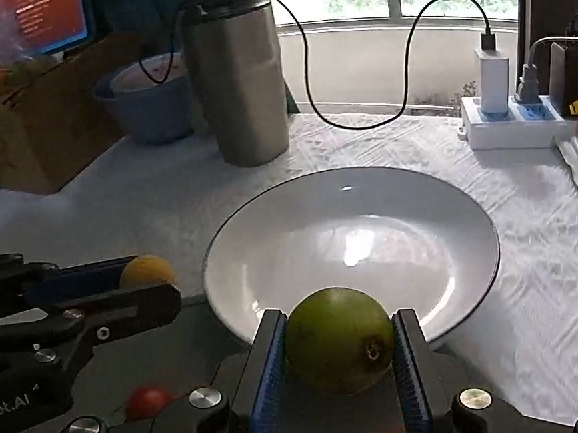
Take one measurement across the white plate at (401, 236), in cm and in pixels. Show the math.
Real span ≈ 17.7 cm
Edge pixels: (207, 254), (499, 254)
Apparent span = 499 − 207 = 292 px
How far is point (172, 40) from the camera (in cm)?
53.2
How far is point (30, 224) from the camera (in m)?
0.362
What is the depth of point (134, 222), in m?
0.345
